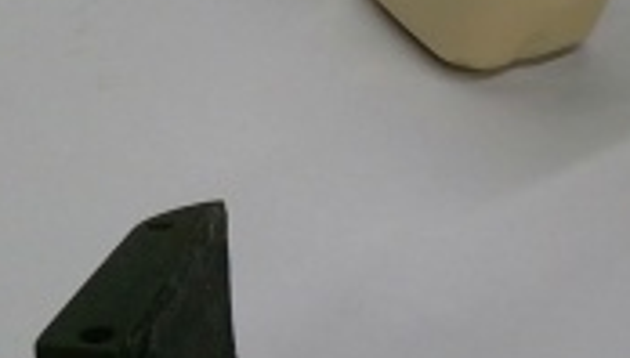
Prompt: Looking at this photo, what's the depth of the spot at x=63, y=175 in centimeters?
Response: 24.0 centimeters

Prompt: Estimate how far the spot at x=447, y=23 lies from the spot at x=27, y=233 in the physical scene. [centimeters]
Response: 15.9 centimeters

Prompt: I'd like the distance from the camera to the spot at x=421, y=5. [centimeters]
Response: 29.5 centimeters

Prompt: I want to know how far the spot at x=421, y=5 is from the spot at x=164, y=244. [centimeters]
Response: 22.0 centimeters

